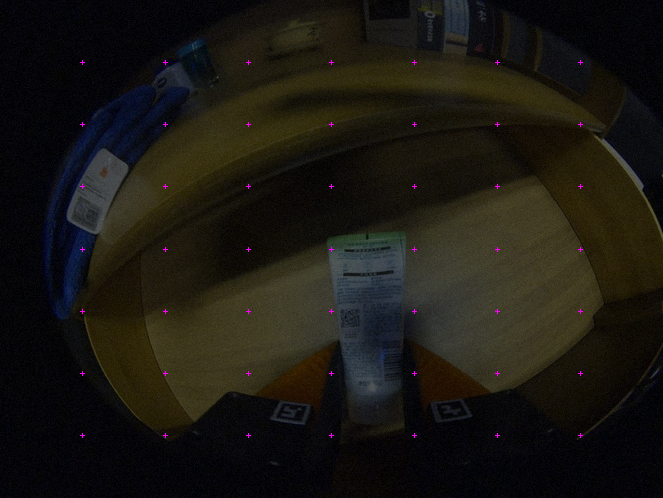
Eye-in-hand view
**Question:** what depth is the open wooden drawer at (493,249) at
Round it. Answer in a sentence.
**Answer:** From where the picture was taken, the open wooden drawer at (493,249) is about 15 cm away.

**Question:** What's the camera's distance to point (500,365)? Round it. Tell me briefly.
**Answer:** Point (500,365) sits 12 cm from the camera.

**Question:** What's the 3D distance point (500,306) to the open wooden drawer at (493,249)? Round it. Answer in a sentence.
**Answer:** The actual distance between point (500,306) and the open wooden drawer at (493,249) is close to 5 cm.

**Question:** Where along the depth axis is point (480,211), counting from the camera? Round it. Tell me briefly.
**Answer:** Point (480,211) has a depth from the camera of 16 cm.

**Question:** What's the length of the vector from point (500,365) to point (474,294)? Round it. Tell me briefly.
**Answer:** Point (500,365) and point (474,294) are 8 cm apart.

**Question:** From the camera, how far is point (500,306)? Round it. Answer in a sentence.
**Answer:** Relative to the camera, point (500,306) sits at a depth of 14 cm.

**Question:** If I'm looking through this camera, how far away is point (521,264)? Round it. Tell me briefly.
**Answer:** The z-distance from the camera to point (521,264) is 14 cm.

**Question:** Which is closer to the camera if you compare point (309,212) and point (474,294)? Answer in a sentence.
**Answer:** Of point (309,212) and point (474,294), nearest the camera position is point (474,294).

